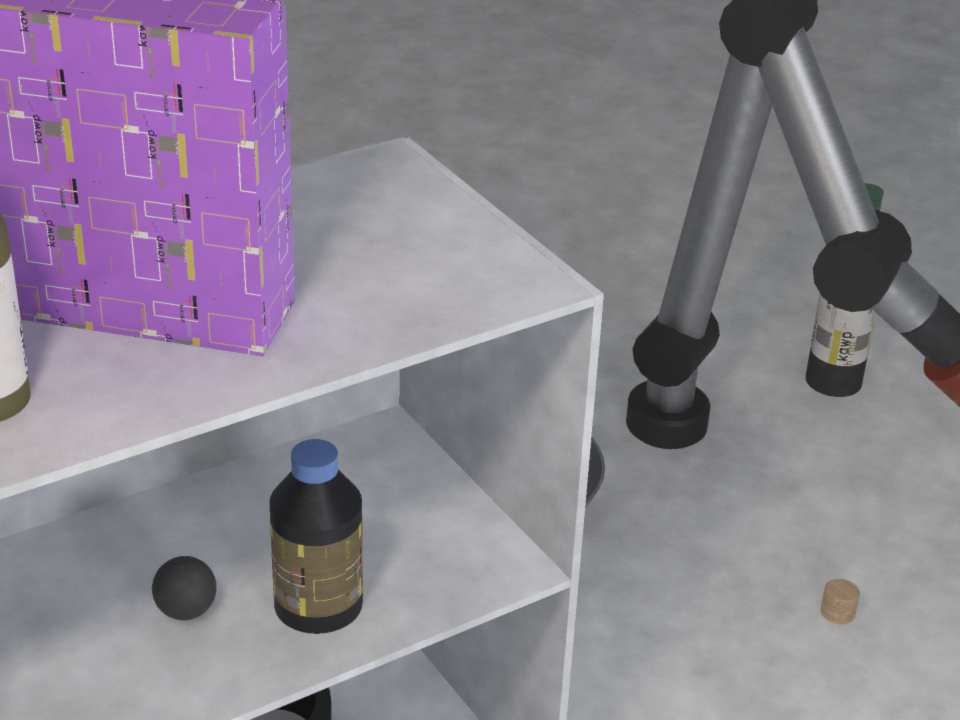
The camera sees the ball at [184, 588] at a depth of 1131 millimeters.
The point at [127, 593] and the cylinder at [840, 601] differ in depth, and the closer of them is the point at [127, 593].
The distance between the lens and the point at [50, 387] is 972 millimeters.
As for the point at [659, 66] and the bottle at [316, 542], the farther away is the point at [659, 66].
The photo places the point at [308, 154] at a depth of 2219 millimeters.
The range from the camera to the point at [468, 341] is 1030 millimeters.
